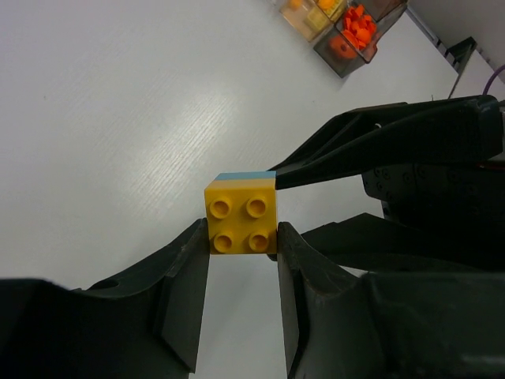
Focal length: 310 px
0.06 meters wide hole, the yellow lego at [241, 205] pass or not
yes

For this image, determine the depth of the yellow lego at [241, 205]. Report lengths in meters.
0.138

